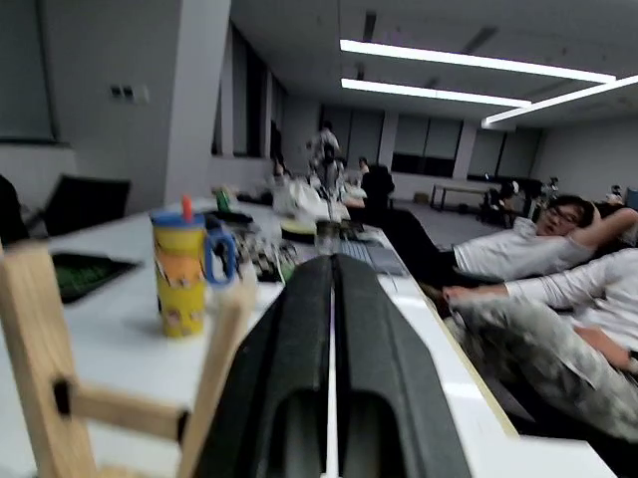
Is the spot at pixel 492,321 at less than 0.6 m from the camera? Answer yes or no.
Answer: no
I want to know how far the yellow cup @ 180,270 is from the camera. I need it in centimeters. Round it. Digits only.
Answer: 47
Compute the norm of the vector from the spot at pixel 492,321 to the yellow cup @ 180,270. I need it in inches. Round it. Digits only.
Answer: 30
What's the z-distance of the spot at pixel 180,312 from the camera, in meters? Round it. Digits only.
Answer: 0.47
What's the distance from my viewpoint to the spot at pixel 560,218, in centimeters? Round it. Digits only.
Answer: 127
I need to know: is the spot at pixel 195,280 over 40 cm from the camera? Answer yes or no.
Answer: yes
